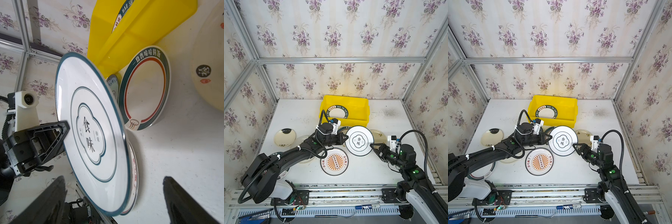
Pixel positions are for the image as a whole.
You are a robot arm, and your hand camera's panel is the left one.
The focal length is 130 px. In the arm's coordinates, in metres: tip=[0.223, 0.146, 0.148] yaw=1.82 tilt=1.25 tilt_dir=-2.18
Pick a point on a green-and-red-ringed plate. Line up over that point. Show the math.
Green-and-red-ringed plate: pixel (144, 87)
Where the gripper would land: (125, 181)
Offset right in the image ≈ -0.100 m, after correcting for the viewing angle (in raw pixels, the point is right of the landing spot)
Offset up in the image ≈ 0.158 m
Image right, in the arm's axes = (cos(yaw), sin(yaw)) = (cos(1.82), sin(1.82)) = (-0.247, 0.969)
Image up, in the arm's axes = (-sin(yaw), cos(yaw)) = (-0.969, -0.247)
Move = offset right · image right + offset up · image up = -0.100 · (-0.247, 0.969) + 0.158 · (-0.969, -0.247) = (-0.128, -0.136) m
Target = tip + move = (0.223, 0.146) + (-0.128, -0.136) = (0.095, 0.010) m
Distance to move = √((-0.128)² + (-0.136)²) = 0.187 m
Lined up to begin with (within 0.02 m)? 0.187 ≥ 0.02, so no
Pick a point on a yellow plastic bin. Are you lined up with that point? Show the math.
Yellow plastic bin: pixel (135, 29)
Where the gripper would land: (125, 181)
Offset right in the image ≈ -0.042 m, after correcting for the viewing angle (in raw pixels, the point is right of the landing spot)
Offset up in the image ≈ 0.228 m
Image right, in the arm's axes = (cos(yaw), sin(yaw)) = (cos(1.82), sin(1.82)) = (-0.247, 0.969)
Image up, in the arm's axes = (-sin(yaw), cos(yaw)) = (-0.969, -0.247)
Move = offset right · image right + offset up · image up = -0.042 · (-0.247, 0.969) + 0.228 · (-0.969, -0.247) = (-0.211, -0.097) m
Target = tip + move = (0.223, 0.146) + (-0.211, -0.097) = (0.012, 0.049) m
Distance to move = √((-0.211)² + (-0.097)²) = 0.232 m
Lined up (within 0.02 m)? 0.232 ≥ 0.02, so no
